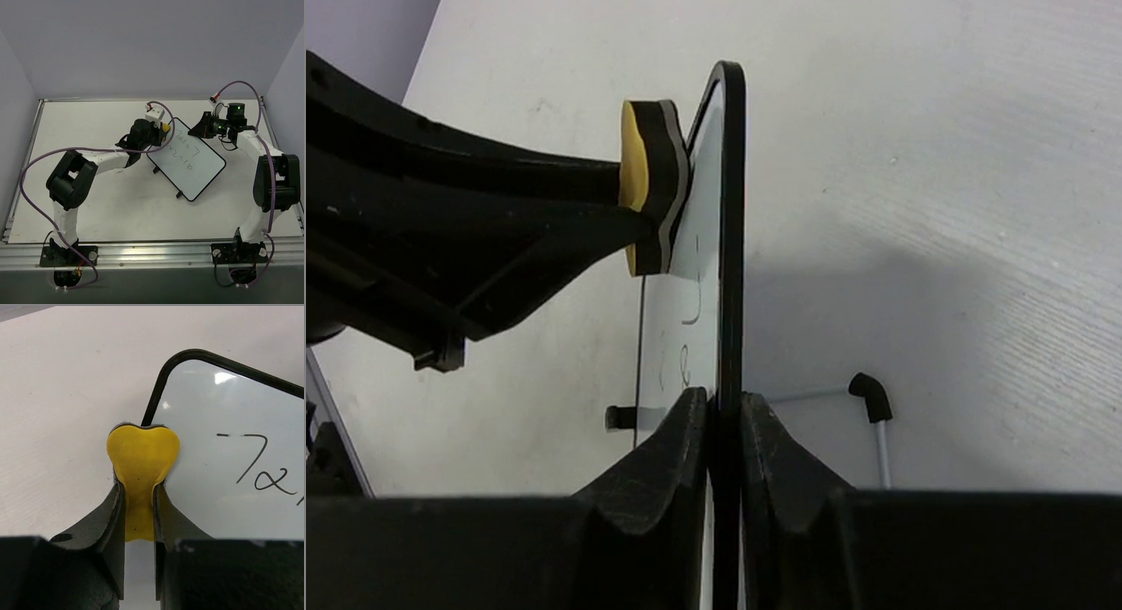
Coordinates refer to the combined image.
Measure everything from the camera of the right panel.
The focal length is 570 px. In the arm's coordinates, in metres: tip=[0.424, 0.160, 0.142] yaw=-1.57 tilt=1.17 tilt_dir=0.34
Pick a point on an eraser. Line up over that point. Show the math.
Eraser: at (645, 180)
Where the gripper would land: (902, 409)
Gap right in the image ≈ -0.039 m
Gap up in the image ≈ 0.073 m
Image right, in the arm's axes = (cos(yaw), sin(yaw)) = (cos(-1.57), sin(-1.57)) = (0.001, -1.000)
Image up, in the arm's axes = (-sin(yaw), cos(yaw)) = (1.000, 0.001)
Move = gap right × image right + gap up × image up = -0.039 × (0.001, -1.000) + 0.073 × (1.000, 0.001) = (0.073, 0.039) m
Target = tip + move = (0.424, 0.160) + (0.073, 0.039) = (0.497, 0.199) m
Distance to move = √(0.073² + 0.039²) = 0.083 m
Lined up already (within 0.02 m)? 0.083 ≥ 0.02, so no
